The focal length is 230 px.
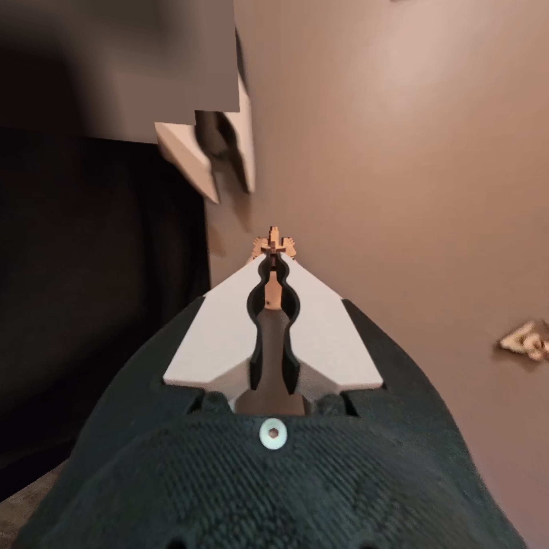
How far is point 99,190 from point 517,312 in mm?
328

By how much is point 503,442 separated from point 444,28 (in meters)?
0.31

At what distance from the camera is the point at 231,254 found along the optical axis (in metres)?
0.21

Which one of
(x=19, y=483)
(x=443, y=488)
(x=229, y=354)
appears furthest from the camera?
(x=19, y=483)

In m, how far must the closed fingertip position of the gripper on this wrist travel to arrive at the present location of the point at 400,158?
0.12

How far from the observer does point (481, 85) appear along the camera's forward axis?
16.0 cm

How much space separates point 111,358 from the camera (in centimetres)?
19.6

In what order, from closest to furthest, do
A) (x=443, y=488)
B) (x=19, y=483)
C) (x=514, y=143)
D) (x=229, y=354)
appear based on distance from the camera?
(x=443, y=488) → (x=229, y=354) → (x=514, y=143) → (x=19, y=483)

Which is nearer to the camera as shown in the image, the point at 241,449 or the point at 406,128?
the point at 241,449

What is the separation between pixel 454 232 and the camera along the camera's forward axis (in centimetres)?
17.3

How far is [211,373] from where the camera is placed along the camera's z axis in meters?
0.07

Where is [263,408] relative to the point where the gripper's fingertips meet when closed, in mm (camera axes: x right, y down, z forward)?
(-10, 141, 66)

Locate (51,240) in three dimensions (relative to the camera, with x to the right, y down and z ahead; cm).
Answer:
(-15.0, -2.3, 15.5)

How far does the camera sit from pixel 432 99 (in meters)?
0.17

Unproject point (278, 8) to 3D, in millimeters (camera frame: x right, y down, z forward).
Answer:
(3, -208, 180)

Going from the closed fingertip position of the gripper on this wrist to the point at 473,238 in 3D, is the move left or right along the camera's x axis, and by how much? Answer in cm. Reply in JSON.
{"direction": "right", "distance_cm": 14.8}

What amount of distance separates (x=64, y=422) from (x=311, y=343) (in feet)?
0.77

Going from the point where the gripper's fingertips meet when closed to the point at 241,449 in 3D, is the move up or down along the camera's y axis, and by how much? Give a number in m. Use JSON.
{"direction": "down", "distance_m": 0.050}

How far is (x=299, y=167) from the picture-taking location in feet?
0.62

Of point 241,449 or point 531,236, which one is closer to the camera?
point 241,449

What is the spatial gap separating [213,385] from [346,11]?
26.0 cm

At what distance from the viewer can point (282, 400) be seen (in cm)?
21.4

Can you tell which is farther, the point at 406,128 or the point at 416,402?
the point at 406,128

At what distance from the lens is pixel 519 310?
170 millimetres

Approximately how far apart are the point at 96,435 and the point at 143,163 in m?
0.21

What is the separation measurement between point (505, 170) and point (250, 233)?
0.633ft

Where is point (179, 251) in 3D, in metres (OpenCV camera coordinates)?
(-0.089, -0.021, 0.214)
